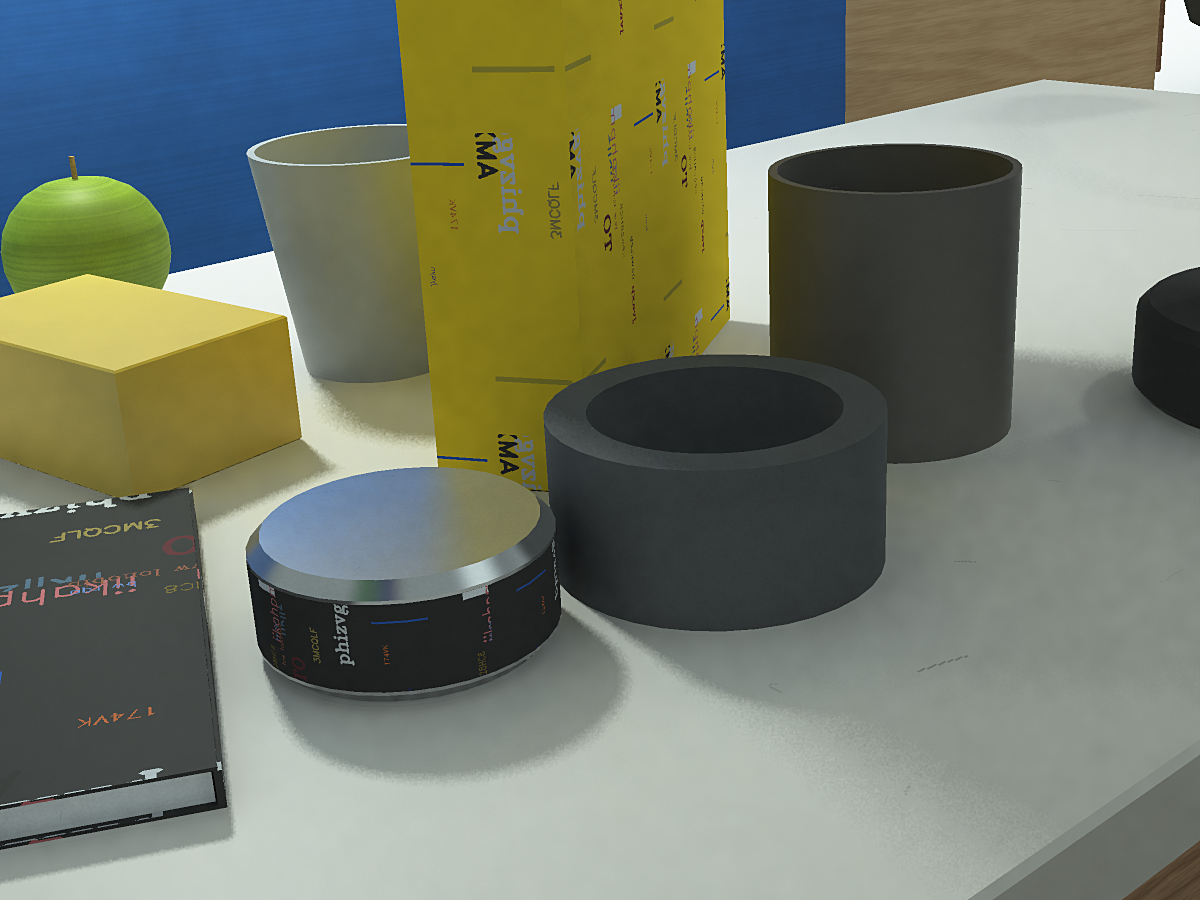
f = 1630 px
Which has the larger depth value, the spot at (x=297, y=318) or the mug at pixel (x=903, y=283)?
spot at (x=297, y=318)

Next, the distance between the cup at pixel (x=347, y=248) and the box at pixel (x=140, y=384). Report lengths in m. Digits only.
0.122

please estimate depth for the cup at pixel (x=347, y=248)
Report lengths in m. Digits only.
0.642

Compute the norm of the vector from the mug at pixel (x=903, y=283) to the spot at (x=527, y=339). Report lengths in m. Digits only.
0.125

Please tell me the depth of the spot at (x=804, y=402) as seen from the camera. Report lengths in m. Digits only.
0.506

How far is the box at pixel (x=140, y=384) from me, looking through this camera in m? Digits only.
0.550

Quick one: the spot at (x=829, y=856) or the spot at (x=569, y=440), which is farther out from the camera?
spot at (x=569, y=440)

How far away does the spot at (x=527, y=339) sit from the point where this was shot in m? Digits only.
0.532

